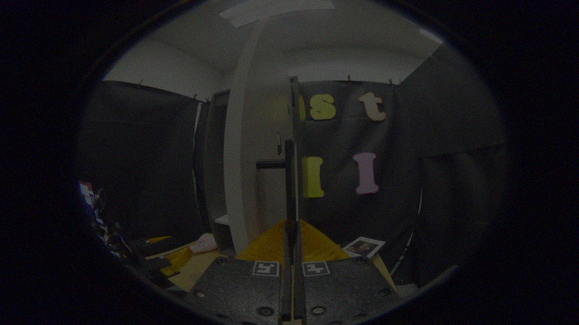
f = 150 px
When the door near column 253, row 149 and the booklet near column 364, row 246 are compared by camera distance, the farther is the booklet.
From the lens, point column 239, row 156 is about 9.4cm away.
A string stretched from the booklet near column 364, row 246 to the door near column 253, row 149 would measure 64.9cm.
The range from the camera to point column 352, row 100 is 79.2cm.
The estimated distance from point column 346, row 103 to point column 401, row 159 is 52.8cm.
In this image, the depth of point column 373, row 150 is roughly 72.3cm.
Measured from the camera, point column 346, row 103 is 80.6cm away.
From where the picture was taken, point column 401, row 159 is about 65.4cm away.
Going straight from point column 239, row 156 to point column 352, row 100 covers 95.0cm.
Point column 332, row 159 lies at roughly 79.6cm from the camera.
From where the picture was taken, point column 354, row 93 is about 79.7cm away.
